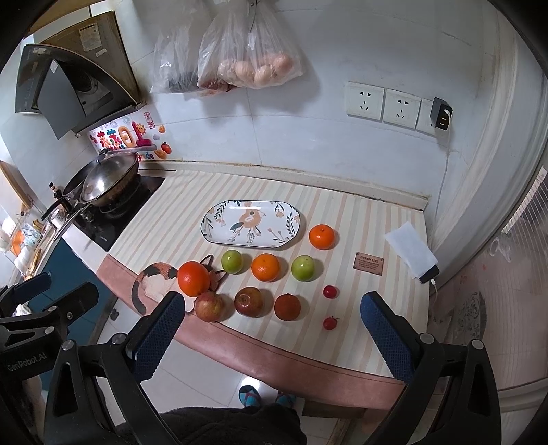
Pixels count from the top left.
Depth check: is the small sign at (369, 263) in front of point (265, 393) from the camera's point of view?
yes
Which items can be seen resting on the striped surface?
Floral plate, round fruits or vegetables, small red items, brownish label, white device
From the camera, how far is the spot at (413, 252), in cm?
45.4 cm
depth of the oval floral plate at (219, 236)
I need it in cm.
57.0 cm
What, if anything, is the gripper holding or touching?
The grippers do not appear to be holding anything.
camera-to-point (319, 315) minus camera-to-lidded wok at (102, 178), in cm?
-19.1 cm
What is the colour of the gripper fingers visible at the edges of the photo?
The gripper fingers are black.
